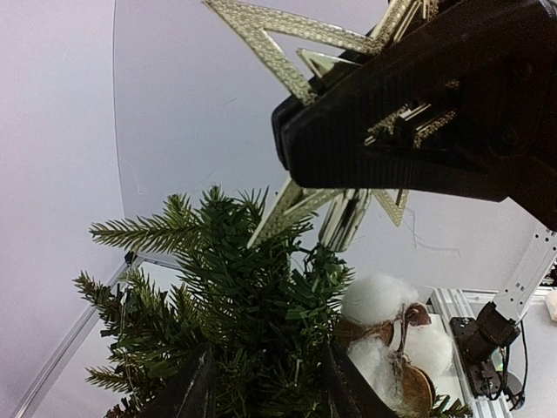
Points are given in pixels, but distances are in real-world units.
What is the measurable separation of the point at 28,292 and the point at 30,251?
2.69 inches

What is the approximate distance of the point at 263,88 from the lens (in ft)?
1.567

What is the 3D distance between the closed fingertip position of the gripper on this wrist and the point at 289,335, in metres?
0.023

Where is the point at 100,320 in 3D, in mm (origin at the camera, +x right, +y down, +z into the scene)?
(-328, 226, 479)

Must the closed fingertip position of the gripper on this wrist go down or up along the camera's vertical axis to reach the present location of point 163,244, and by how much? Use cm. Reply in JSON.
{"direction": "up", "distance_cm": 3.5}

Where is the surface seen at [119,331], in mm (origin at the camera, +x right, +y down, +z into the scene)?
(-63, 54, 106)

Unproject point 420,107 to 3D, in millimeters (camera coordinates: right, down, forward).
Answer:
(44, -28, 75)

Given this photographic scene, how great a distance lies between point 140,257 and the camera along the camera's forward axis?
26.83 inches

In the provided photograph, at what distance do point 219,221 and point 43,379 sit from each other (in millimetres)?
519

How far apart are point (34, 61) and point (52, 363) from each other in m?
0.496

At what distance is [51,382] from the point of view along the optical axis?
33.9 centimetres

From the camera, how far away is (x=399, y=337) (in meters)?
0.117

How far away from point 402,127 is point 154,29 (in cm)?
53.6

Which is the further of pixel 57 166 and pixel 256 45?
pixel 57 166

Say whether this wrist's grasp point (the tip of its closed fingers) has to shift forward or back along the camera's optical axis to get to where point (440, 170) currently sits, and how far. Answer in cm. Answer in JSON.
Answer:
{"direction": "back", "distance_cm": 2.2}

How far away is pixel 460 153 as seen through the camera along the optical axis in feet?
0.256

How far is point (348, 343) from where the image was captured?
0.117 metres

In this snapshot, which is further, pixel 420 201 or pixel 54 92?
pixel 420 201

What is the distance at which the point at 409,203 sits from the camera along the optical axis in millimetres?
530

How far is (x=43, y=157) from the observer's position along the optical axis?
366 millimetres

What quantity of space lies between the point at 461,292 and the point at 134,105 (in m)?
0.859

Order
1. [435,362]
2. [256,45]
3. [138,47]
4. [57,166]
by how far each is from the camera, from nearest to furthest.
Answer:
[256,45]
[435,362]
[57,166]
[138,47]

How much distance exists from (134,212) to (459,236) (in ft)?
2.370

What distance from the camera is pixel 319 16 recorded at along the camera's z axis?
16.30 inches

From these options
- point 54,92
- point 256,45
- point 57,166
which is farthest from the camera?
point 57,166

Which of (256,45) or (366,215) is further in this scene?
(366,215)

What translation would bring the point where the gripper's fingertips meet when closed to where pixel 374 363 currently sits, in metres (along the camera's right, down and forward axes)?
(0.045, 0.015, 0.015)
